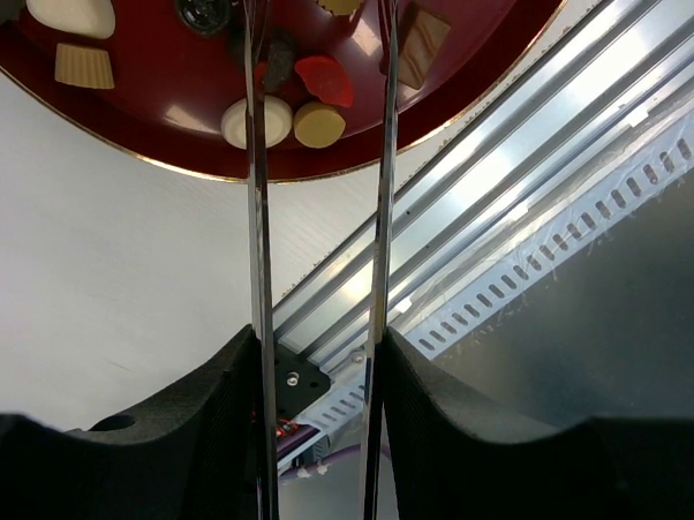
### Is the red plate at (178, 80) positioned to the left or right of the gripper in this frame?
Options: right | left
left

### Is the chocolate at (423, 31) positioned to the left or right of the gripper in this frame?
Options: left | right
right

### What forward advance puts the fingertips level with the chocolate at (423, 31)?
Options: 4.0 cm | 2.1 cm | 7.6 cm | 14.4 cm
14.4 cm

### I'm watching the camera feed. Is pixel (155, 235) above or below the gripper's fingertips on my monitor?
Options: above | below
above

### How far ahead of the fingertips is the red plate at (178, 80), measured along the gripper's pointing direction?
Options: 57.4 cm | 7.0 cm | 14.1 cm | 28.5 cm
14.1 cm

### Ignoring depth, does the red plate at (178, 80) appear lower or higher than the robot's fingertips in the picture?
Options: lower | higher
higher

